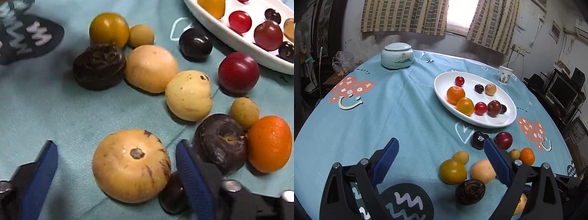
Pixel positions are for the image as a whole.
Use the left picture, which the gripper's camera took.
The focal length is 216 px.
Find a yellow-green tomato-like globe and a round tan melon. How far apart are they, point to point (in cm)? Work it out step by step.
Yellow-green tomato-like globe: at (109, 30), depth ~ 18.8 cm
Round tan melon: at (131, 170), depth ~ 10.8 cm
Difference in the image plane ~ 9.7 cm
Depth difference = 18.8 - 10.8 = 8.0 cm
Distance = sqrt(difference in the image plane**2 + depth difference**2) = sqrt(9.7**2 + 8.0**2) = 12.6 cm
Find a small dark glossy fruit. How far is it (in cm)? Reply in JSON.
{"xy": [173, 196], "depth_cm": 11.1}
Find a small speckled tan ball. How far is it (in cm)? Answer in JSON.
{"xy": [244, 111], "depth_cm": 15.3}
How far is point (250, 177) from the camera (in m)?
0.136
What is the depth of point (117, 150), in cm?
11.4
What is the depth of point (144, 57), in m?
0.172
